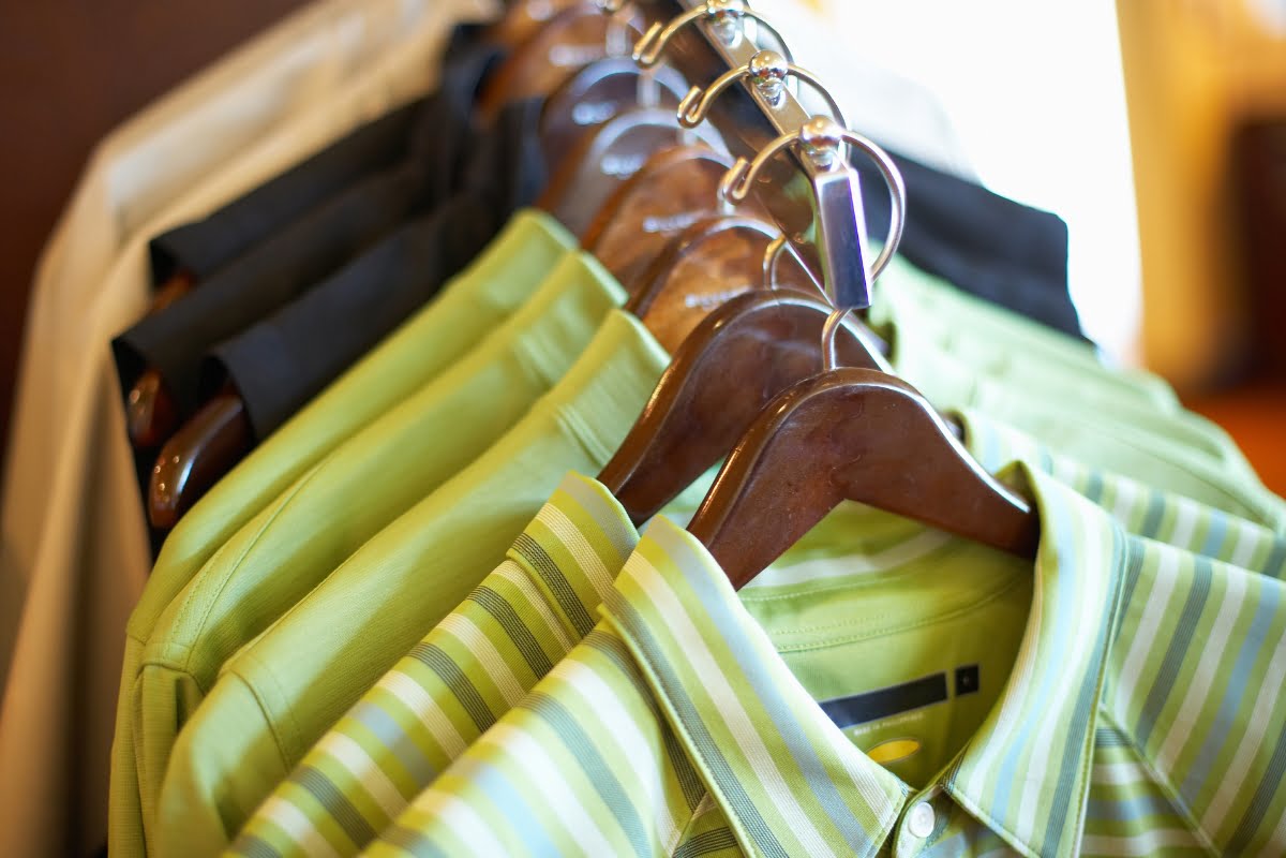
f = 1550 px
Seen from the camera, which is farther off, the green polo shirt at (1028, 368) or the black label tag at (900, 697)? The green polo shirt
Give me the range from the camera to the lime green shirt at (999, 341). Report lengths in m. 0.738 m
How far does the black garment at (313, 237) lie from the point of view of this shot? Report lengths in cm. 69.1 cm
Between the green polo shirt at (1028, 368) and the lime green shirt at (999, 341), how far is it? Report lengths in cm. 2.4 cm
